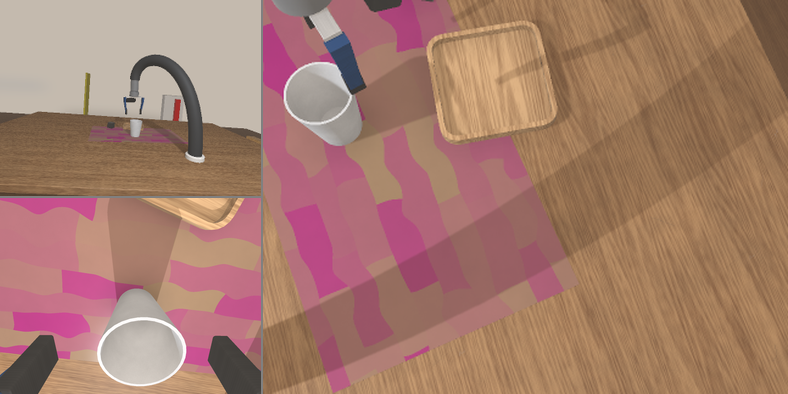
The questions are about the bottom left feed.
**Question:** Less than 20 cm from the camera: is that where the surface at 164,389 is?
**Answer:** no

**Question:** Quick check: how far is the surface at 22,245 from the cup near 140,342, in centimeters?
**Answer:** ~20.1 cm

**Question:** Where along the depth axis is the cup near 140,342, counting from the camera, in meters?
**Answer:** ~0.208 m

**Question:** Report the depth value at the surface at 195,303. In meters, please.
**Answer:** ~0.238 m

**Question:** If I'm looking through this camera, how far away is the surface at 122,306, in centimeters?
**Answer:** ~16.9 cm

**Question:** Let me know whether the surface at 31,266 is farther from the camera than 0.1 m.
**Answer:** yes

